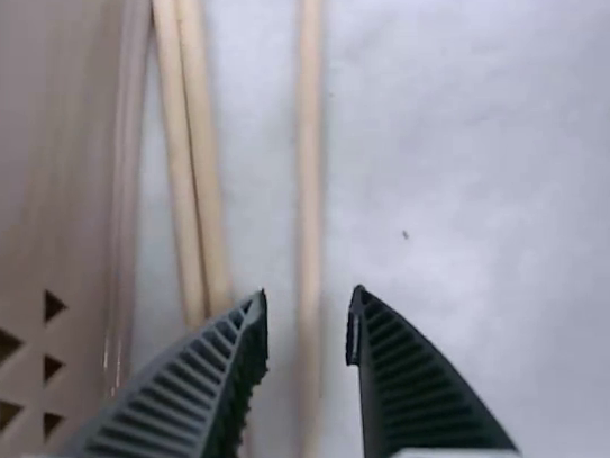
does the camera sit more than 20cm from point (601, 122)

Nope.

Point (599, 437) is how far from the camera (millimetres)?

About 151mm.

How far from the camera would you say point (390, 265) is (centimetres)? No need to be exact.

About 14cm.

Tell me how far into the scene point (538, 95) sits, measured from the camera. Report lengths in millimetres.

About 122mm.

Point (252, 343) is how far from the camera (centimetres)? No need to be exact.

About 12cm.

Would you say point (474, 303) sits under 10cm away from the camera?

Nope.

